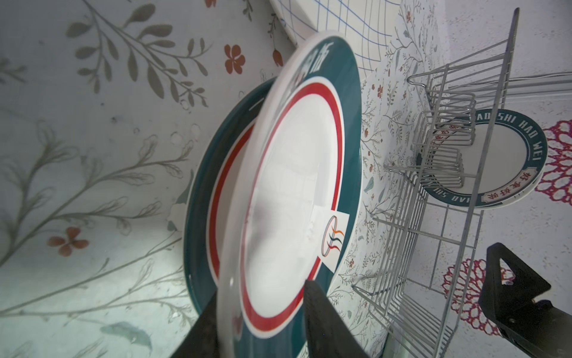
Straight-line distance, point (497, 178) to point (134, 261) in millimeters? 532 millimetres.
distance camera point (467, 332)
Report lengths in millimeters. 539 millimetres.
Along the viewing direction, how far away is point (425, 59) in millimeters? 395 millimetres.
